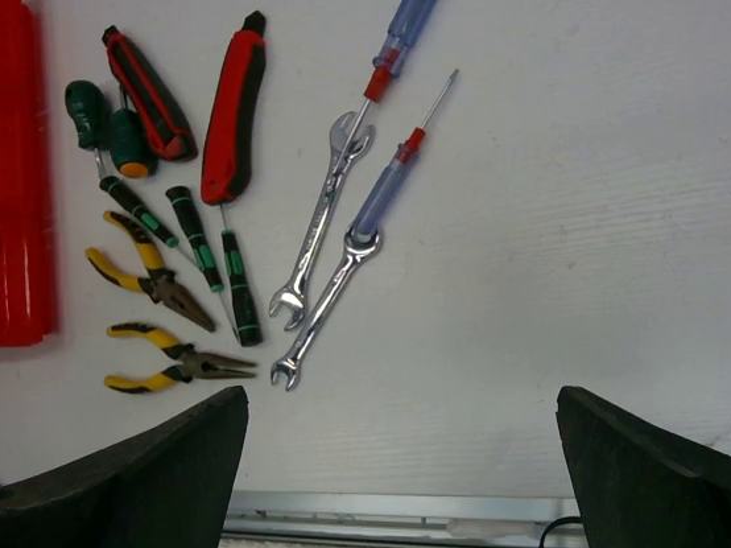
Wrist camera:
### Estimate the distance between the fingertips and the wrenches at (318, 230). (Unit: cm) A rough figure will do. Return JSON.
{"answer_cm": 27}

